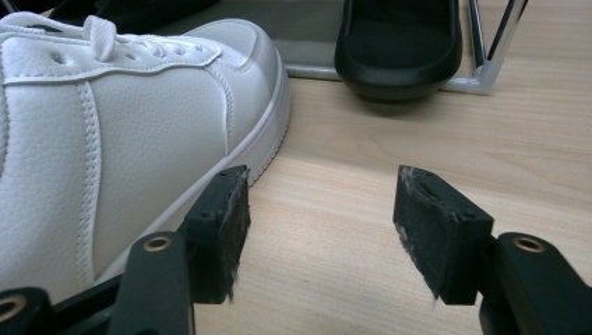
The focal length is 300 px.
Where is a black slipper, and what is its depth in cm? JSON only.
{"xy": [400, 39], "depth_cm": 23.4}
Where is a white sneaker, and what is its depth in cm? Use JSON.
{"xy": [136, 112], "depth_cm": 11.7}
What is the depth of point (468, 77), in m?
0.238
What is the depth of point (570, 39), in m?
0.280
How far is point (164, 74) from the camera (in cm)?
13.5
